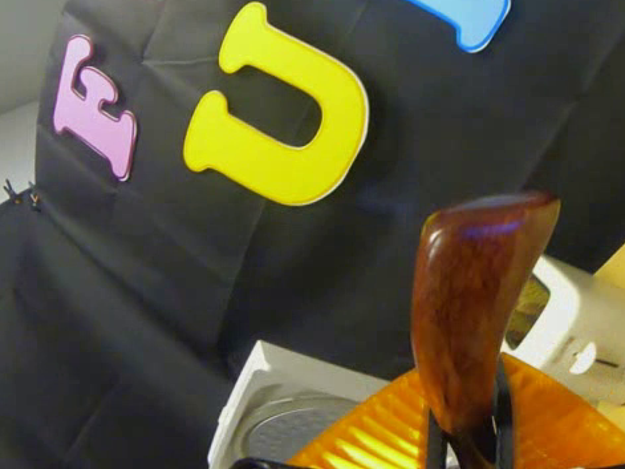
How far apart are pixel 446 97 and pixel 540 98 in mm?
137

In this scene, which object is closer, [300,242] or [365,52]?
[365,52]

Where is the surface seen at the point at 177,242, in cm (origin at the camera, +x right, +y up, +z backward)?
(-27.9, -2.5, -84.5)

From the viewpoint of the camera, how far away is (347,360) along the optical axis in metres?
0.85

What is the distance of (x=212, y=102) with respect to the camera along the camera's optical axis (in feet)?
2.30

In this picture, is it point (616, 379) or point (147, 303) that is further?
point (147, 303)

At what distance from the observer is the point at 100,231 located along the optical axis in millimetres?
896

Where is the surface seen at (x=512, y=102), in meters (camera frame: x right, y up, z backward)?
(0.274, 0.209, -0.524)

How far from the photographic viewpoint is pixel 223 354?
0.92 metres

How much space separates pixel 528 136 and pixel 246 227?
0.52 metres

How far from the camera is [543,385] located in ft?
0.35

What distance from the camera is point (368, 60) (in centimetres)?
58.0

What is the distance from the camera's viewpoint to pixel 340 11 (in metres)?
0.56

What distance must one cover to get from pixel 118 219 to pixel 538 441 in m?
0.93

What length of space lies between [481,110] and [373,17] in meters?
0.23

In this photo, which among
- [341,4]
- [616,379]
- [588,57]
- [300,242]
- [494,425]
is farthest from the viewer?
[300,242]

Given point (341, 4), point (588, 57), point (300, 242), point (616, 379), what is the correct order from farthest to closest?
point (300, 242), point (341, 4), point (588, 57), point (616, 379)

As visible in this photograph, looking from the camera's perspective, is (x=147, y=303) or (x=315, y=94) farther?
(x=147, y=303)

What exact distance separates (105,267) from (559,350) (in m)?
0.91

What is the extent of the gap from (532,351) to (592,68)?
17.27 inches

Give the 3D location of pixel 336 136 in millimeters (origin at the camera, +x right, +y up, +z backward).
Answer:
(33, 168, -639)

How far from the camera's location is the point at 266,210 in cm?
75.8

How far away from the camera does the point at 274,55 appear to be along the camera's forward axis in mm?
621
